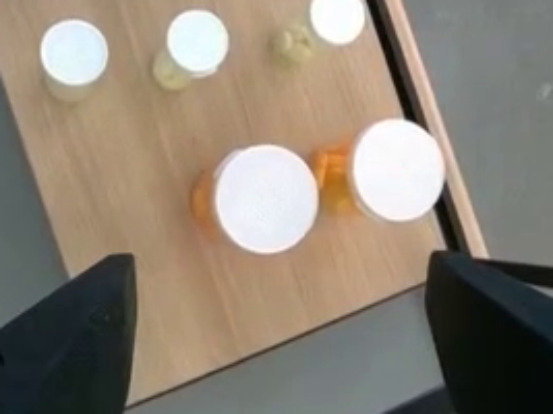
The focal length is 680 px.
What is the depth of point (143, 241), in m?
0.332
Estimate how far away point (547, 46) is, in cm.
141.7
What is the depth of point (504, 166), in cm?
137.3
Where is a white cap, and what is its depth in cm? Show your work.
Location: (396, 168)
Edge pixels: (396, 119), (396, 220)
Size in pixels = 220 − 119 = 101 px
Actual size ≈ 4.5 cm
Depth = focal length × actual size / size in pixels = 680 × 4.5 / 101 = 30.3 cm
